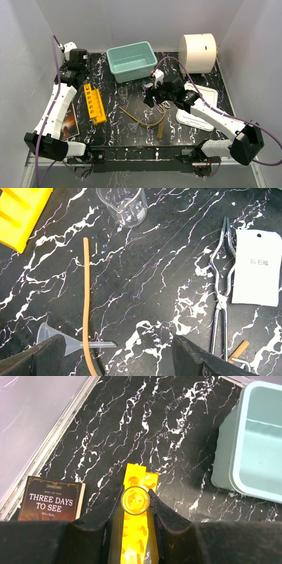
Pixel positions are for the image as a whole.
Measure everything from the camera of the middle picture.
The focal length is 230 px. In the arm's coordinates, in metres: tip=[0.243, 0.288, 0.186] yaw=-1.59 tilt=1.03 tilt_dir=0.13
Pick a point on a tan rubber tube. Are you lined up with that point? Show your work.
Tan rubber tube: at (87, 316)
Going straight down, the gripper lands at: (150, 341)
Offset right in the picture: about -0.089 m
Offset up in the picture: about 0.037 m
Picture right, in the arm's axes = (cos(yaw), sin(yaw)) = (cos(-1.59), sin(-1.59)) = (-0.019, -1.000)
Picture up, in the arm's axes = (-sin(yaw), cos(yaw)) = (1.000, -0.019)
Move = offset right * picture right + offset up * picture up = -0.089 * (-0.019, -1.000) + 0.037 * (1.000, -0.019) = (0.039, 0.088) m
Target = tip + move = (0.243, 0.288) + (0.039, 0.088) = (0.282, 0.376) m
Length of the move = sqrt(0.039^2 + 0.088^2) = 0.096 m
Lined up (within 0.02 m)? 0.096 >= 0.02, so no
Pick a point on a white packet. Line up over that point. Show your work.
White packet: at (258, 266)
Going straight down, the gripper lands at: (150, 341)
Offset right in the picture: about 0.140 m
Offset up in the picture: about 0.091 m
Picture right, in the arm's axes = (cos(yaw), sin(yaw)) = (cos(-1.59), sin(-1.59)) = (-0.019, -1.000)
Picture up, in the arm's axes = (-sin(yaw), cos(yaw)) = (1.000, -0.019)
Move = offset right * picture right + offset up * picture up = 0.140 * (-0.019, -1.000) + 0.091 * (1.000, -0.019) = (0.088, -0.142) m
Target = tip + move = (0.243, 0.288) + (0.088, -0.142) = (0.331, 0.146) m
Length of the move = sqrt(0.088^2 + (-0.142)^2) = 0.167 m
Lined up to begin with (within 0.02 m)? 0.167 >= 0.02, so no
